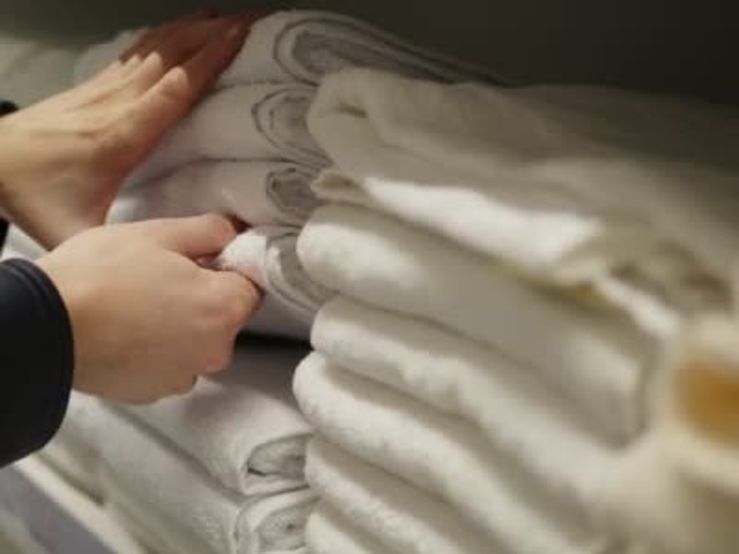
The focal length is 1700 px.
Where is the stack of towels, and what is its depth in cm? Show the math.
Location: (261, 148)
Edges: (217, 263), (331, 15)
Span in the image = sqrt((331 - 217)^2 + (263 - 15)^2) = 273 px
Physical span: about 17.0 cm
Depth = focal length * physical span / span in the image = 1700 * 17.0 / 273 = 105.9 cm
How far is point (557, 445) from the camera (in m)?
0.796
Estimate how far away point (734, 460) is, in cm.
71.1
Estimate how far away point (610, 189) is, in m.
0.795
